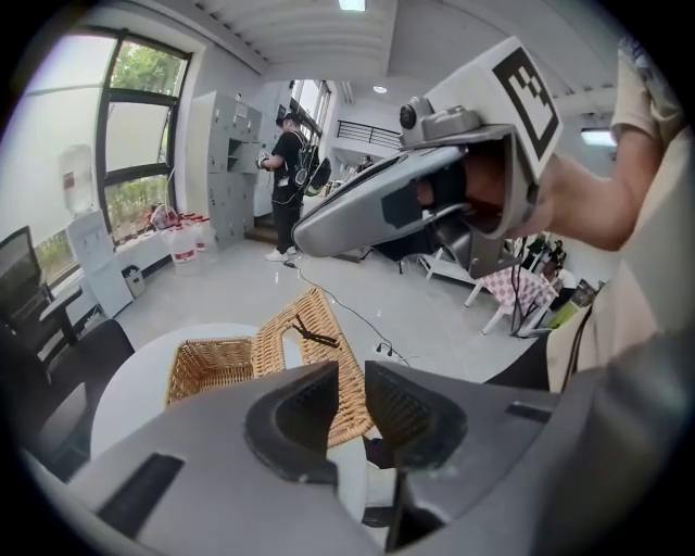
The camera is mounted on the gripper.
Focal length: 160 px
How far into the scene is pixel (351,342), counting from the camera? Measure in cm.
About 118.3 cm from the camera.
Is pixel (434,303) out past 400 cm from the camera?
No
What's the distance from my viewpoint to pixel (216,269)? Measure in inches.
Maybe 59.8 in.
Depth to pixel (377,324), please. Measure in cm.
Its depth is about 139.1 cm.
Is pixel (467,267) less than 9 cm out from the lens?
No
